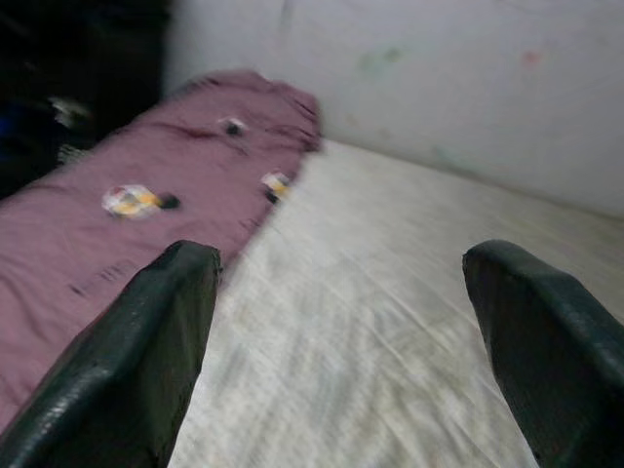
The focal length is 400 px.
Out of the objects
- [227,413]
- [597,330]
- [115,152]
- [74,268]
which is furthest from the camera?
[115,152]

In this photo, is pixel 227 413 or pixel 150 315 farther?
pixel 227 413

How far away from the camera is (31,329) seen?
491 mm

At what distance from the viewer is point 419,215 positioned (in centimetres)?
99.5

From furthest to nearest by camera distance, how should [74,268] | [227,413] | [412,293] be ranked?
[412,293] > [74,268] > [227,413]

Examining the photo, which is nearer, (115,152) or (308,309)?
(308,309)

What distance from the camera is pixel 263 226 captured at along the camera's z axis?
2.657 feet

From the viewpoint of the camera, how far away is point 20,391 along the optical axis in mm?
416

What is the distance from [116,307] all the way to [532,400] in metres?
0.077

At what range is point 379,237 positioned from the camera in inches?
34.27

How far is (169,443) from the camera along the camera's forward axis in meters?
0.075

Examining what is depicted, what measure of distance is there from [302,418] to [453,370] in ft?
0.829

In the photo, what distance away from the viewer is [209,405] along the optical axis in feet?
1.546

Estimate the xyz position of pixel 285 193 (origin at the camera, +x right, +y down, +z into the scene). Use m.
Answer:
(-0.064, -0.086, 0.944)

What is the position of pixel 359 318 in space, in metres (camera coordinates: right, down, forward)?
(0.076, 0.144, 0.647)

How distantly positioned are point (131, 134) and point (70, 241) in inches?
16.61

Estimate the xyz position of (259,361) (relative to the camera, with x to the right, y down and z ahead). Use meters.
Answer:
(-0.071, 0.177, 0.538)

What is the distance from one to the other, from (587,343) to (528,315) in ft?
0.046

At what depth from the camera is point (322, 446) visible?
0.457 metres

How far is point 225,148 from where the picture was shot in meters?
1.002

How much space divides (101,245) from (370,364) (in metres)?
0.464

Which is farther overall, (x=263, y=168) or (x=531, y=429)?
(x=263, y=168)

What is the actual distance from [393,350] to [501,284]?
551mm
